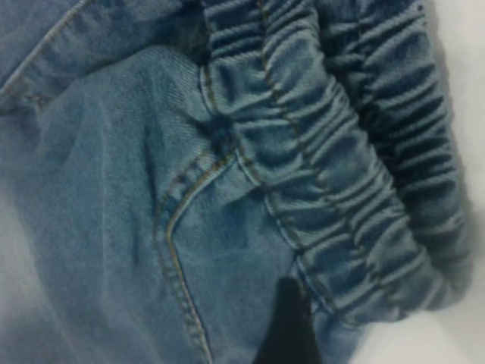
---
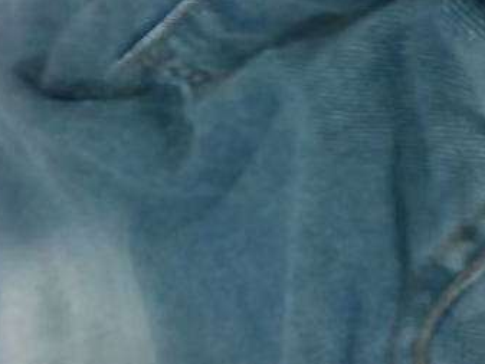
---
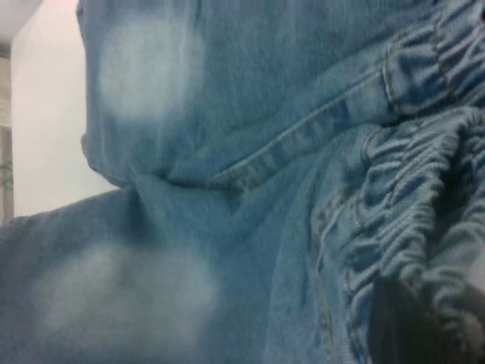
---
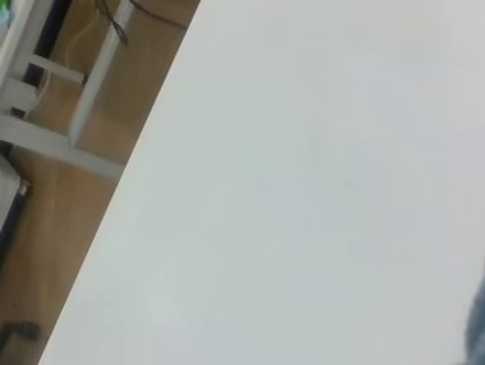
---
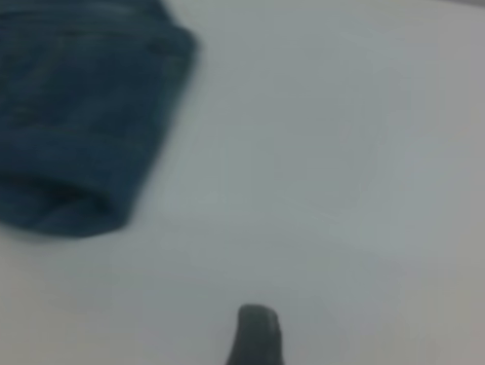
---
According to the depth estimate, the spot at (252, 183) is 21.6 in from the camera.
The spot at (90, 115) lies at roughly 21.5 in from the camera.
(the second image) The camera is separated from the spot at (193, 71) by 10.7 in.
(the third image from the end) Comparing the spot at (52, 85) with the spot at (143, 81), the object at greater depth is the spot at (52, 85).
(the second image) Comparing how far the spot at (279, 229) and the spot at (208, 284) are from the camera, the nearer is the spot at (279, 229).
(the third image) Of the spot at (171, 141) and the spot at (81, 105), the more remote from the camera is the spot at (81, 105).
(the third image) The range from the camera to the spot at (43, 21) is 29.3 in.
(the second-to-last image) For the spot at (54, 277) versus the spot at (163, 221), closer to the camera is the spot at (163, 221).
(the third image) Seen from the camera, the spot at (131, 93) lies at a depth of 17.1 in.
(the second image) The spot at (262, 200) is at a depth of 10.1 in.
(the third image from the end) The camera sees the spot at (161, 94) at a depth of 15.3 in.
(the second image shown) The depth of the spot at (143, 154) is 11.7 in.
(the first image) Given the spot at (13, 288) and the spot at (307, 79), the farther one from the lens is the spot at (13, 288).
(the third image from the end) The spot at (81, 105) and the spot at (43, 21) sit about 8.9 in from each other.
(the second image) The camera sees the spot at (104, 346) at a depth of 14.0 in.
